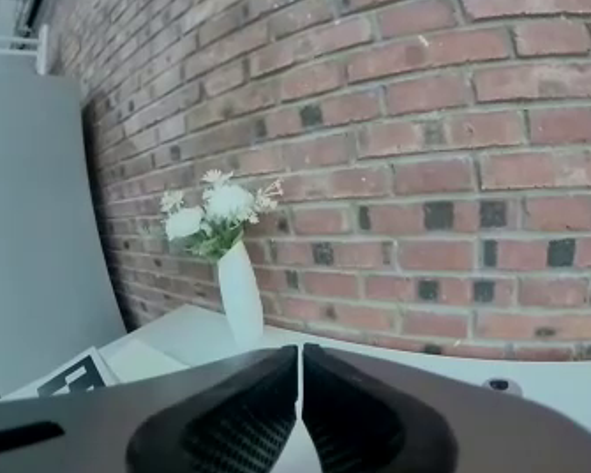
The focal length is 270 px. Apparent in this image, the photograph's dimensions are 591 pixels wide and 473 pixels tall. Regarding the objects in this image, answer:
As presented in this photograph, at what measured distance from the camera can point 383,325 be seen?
0.43 meters

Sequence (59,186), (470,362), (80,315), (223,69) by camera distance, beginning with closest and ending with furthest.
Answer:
(470,362) < (223,69) < (59,186) < (80,315)

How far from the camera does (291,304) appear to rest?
20.56 inches

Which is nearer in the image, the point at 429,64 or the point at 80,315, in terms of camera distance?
the point at 429,64

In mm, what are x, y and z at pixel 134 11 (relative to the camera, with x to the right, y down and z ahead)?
(-469, -630, 540)

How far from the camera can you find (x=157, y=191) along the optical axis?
2.127 ft

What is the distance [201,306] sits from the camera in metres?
0.68

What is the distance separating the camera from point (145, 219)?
0.71 meters

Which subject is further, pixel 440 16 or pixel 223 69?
pixel 223 69

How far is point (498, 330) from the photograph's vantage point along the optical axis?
0.34 m

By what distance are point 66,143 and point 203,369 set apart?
3.075 feet

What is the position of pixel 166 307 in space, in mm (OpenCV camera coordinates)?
(-397, 225, 775)

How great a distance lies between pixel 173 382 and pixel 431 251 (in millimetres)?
374

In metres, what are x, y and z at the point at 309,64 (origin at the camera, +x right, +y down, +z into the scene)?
(0.021, -0.274, 0.373)

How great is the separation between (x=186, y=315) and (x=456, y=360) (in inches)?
23.56

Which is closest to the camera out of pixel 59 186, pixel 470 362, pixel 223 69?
pixel 470 362

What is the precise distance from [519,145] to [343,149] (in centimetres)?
25.0

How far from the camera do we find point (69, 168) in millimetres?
669

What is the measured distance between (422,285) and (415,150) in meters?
0.20

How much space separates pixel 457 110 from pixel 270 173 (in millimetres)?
318

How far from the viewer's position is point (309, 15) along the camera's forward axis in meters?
0.35

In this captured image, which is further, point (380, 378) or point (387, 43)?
point (387, 43)

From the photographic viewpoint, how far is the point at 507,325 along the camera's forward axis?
0.33 metres
